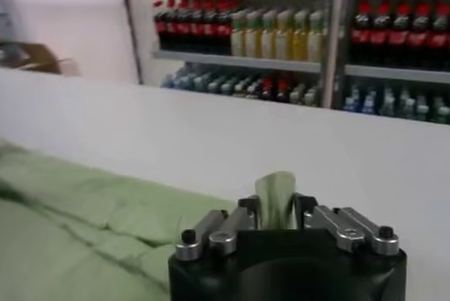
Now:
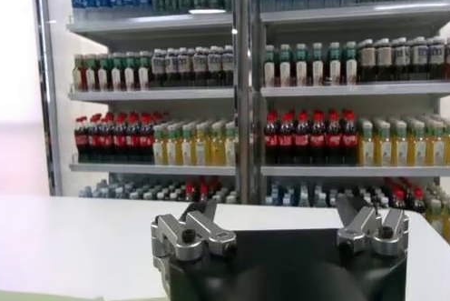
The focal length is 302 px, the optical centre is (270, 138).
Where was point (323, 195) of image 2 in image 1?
[411, 101]
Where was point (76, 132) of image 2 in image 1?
[155, 18]
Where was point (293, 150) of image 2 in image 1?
[385, 49]
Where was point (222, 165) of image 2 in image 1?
[304, 60]
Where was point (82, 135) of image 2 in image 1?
[160, 22]
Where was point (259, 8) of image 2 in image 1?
out of view
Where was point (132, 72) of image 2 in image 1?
out of view
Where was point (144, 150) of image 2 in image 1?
[222, 40]
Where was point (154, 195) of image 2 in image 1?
[232, 88]
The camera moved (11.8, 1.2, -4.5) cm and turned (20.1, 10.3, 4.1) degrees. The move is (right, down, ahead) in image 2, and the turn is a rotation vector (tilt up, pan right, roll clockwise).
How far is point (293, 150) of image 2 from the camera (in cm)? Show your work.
Same point in image 1: (385, 49)
Lens distortion: small
With the camera's turn undone = (385, 49) rotated by (-20.1, -10.3, -4.1) degrees = (320, 154)
Shift in x = 320 - 293 = 27 px
Pixels from centre = 320 - 270 = 50 px
Depth = (focal length * move right - pixels from centre * move ahead) / shift = (302 * 11.8 - 50 * (-4.5)) / 27 = (3563.6 - (-225)) / 27 = 3788.6 / 27 = 140.3 cm
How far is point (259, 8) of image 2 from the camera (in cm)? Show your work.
Same point in image 1: out of view, so can't triangulate
Depth by eye ≈ 133.6 cm
